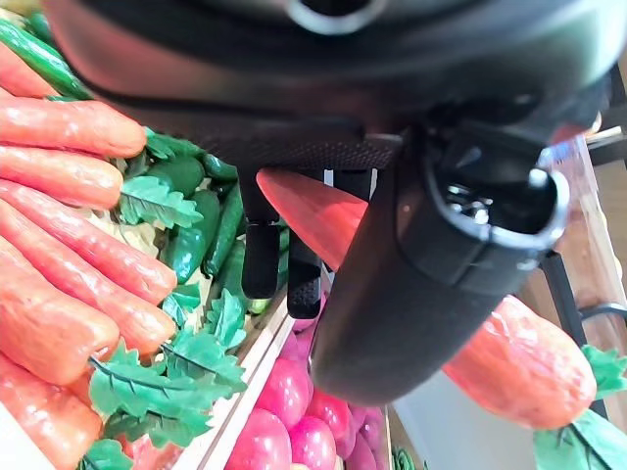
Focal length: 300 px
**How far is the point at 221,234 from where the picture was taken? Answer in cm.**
About 36.9 cm

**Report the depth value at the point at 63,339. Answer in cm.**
About 14.7 cm

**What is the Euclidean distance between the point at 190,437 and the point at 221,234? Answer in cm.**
About 23.6 cm

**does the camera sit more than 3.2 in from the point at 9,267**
Yep

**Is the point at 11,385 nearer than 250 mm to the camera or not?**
Yep

